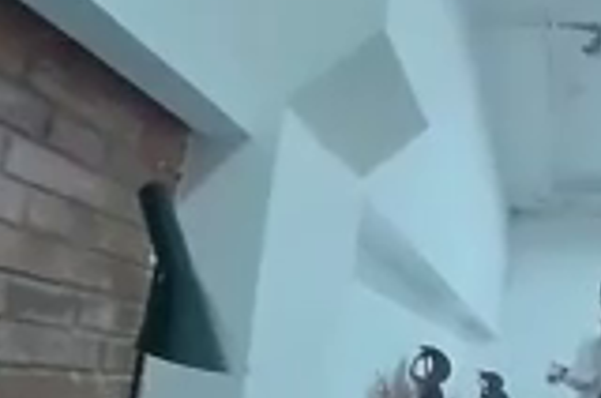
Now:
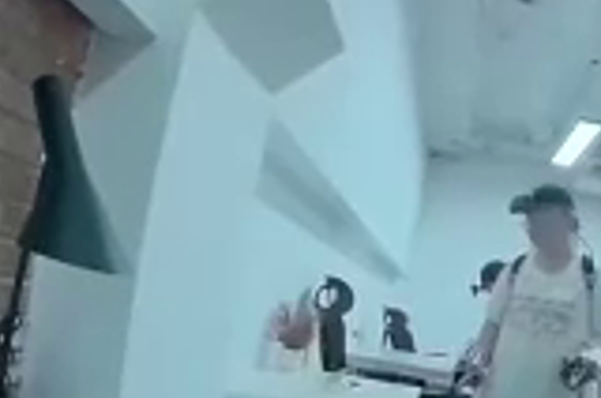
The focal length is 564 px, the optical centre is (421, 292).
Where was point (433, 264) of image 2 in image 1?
[524, 324]
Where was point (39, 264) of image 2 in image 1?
[154, 365]
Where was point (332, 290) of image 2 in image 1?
[428, 360]
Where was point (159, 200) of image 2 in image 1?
[264, 293]
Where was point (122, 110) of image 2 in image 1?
[224, 209]
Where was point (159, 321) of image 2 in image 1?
out of view
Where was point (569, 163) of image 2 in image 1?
out of view
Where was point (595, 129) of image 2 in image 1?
out of view
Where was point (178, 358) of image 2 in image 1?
out of view
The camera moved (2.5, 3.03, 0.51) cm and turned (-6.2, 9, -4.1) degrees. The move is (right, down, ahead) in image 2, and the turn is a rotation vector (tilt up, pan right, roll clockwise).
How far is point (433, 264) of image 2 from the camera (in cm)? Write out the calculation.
Same point in image 1: (524, 324)
Lens distortion: small
Corrected for the turn = (524, 324) rotated by (6.2, -9, 4.1) degrees = (434, 267)
Parallax in y = 267 - 264 = 3 px, too small to triangulate
Estimated depth ≈ 510.5 cm
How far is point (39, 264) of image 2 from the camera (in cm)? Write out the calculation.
Same point in image 1: (154, 365)
Lens distortion: too large to triangulate
Estimated depth ≈ 84.6 cm
